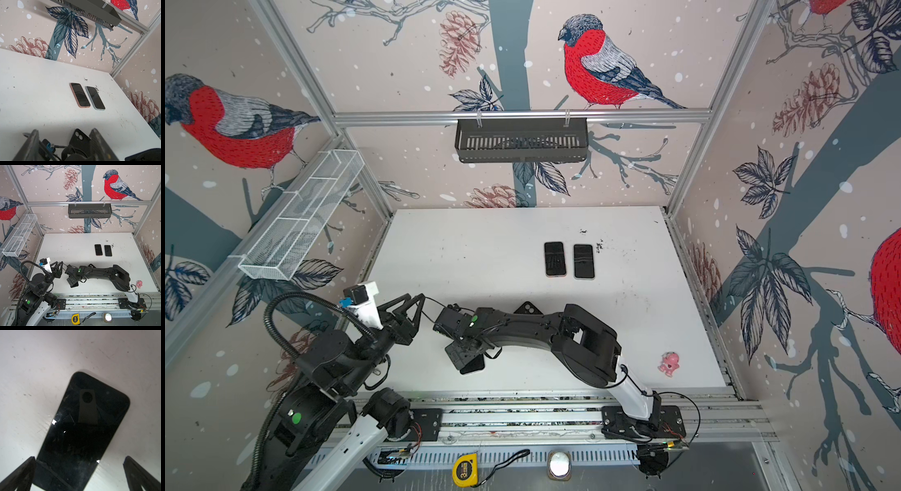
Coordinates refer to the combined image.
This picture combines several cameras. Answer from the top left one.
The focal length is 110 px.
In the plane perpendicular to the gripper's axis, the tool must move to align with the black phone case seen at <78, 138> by 59 mm right and 319 mm down.
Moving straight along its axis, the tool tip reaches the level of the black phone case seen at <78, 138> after 208 mm.
